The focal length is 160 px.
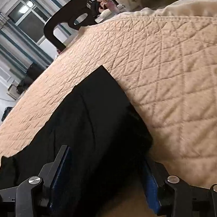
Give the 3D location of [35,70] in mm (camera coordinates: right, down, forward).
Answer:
(-1958, -1039, 3917)

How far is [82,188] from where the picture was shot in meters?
0.119

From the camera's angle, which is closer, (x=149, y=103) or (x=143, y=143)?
(x=143, y=143)

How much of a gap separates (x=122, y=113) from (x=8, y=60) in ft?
15.932

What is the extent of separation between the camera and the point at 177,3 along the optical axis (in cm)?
20.3

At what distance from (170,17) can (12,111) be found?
81.6cm

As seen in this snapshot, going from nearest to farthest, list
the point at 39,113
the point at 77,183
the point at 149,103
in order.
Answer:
the point at 77,183, the point at 149,103, the point at 39,113

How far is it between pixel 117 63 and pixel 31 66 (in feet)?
14.188

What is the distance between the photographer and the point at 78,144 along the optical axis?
15.9 cm

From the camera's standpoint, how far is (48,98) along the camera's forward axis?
0.406 metres

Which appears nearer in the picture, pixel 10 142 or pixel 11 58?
pixel 10 142

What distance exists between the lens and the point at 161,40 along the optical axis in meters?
0.216

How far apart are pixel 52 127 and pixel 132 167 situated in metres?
0.150

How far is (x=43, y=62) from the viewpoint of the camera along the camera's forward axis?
4168mm

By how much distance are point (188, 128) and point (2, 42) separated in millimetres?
4910

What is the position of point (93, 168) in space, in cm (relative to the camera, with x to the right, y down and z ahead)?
(-1.2, 4.9, 12.3)

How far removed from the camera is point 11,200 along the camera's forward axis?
59mm

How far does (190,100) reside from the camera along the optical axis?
12.6cm

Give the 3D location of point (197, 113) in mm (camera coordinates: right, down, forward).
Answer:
(72, 4, 114)

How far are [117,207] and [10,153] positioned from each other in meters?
0.375

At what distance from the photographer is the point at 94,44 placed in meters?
0.441

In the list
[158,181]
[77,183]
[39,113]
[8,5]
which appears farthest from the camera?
[8,5]

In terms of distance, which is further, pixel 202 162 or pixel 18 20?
pixel 18 20
